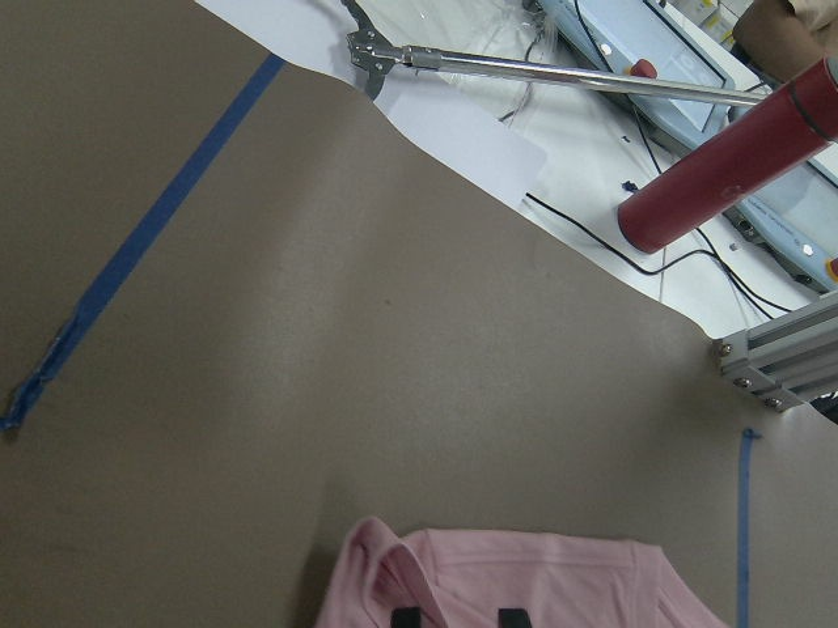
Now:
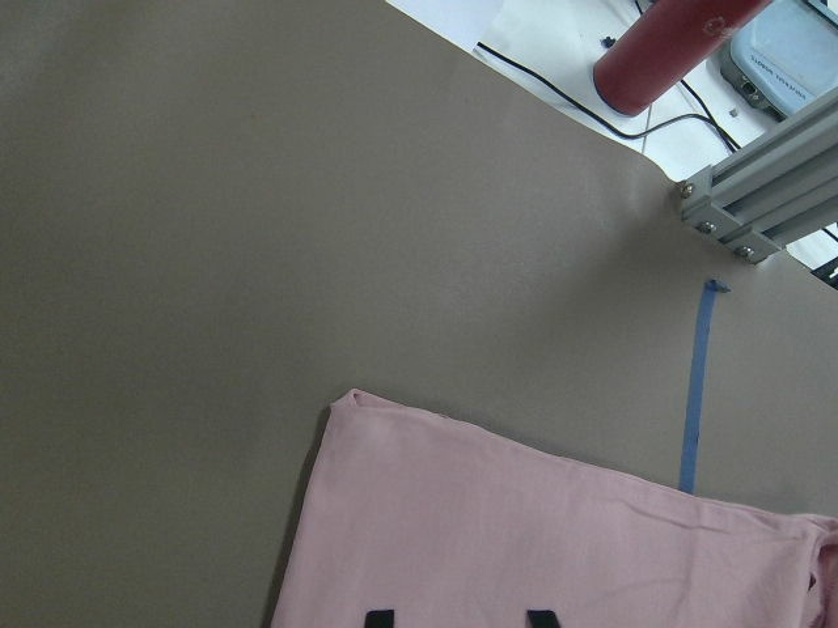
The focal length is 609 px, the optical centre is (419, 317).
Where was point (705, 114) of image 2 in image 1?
[710, 249]
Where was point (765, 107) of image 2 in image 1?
[760, 243]
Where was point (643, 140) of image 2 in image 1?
[661, 276]
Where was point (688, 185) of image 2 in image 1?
[725, 344]
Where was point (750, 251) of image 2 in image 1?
[779, 403]
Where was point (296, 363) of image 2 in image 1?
[435, 528]
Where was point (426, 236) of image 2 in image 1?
[525, 402]
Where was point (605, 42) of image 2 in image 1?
[626, 186]
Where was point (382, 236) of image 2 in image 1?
[492, 404]
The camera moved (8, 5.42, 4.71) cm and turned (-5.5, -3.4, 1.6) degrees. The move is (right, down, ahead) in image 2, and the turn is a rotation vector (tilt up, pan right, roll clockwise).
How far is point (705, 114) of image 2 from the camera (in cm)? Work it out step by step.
In image 1: (710, 249)
Lens distortion: small
Without the rotation = (710, 249) rotated by (5.5, 3.4, -1.6) degrees = (758, 177)
Parallax in y = 177 - 114 = 63 px
Pixels from centre = 177 - 317 = -140 px
Depth = (focal length * move down - pixels from centre * move ahead) / parallax = (609 * 5.42 - (-140) * 4.71) / 63 = (3300.78 - (-659.4)) / 63 = 3960.18 / 63 = 62.9 cm
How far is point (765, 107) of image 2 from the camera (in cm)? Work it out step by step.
In image 1: (760, 243)
Lens distortion: small
Without the rotation = (760, 243) rotated by (5.5, 3.4, -1.6) degrees = (813, 168)
Parallax in y = 168 - 107 = 61 px
Pixels from centre = 168 - 317 = -149 px
Depth = (focal length * move down - pixels from centre * move ahead) / parallax = (609 * 5.42 - (-149) * 4.71) / 61 = (3300.78 - (-701.79)) / 61 = 4002.57 / 61 = 65.6 cm
